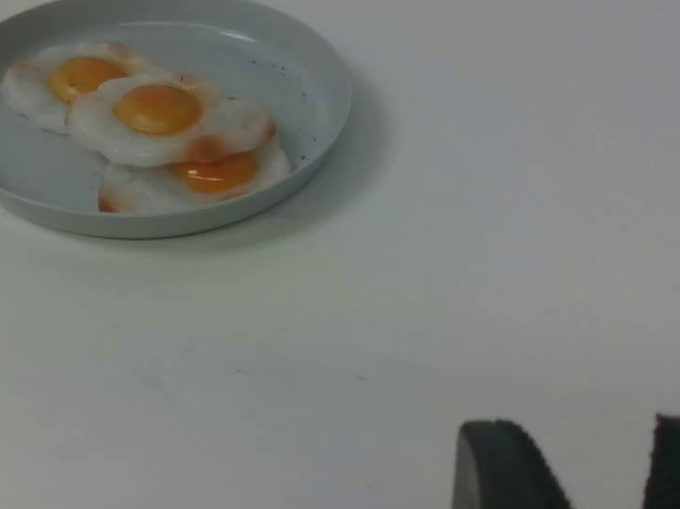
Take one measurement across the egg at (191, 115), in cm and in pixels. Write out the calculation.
Actual size: about 8.8 cm
Edge pixels: (66, 126), (264, 110)
Size in pixels = sqrt((264 - 66)^2 + (126 - 110)^2) = 199 px
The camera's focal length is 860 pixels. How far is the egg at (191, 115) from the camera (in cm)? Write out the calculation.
Depth = focal length * actual size / size in pixels = 860 * 8.8 / 199 = 38.0 cm
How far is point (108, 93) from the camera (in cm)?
39.1
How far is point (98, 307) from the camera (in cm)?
31.8
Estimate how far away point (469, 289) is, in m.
0.326
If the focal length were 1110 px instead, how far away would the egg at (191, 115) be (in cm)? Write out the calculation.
Depth = focal length * actual size / size in pixels = 1110 * 8.8 / 199 = 49.1 cm
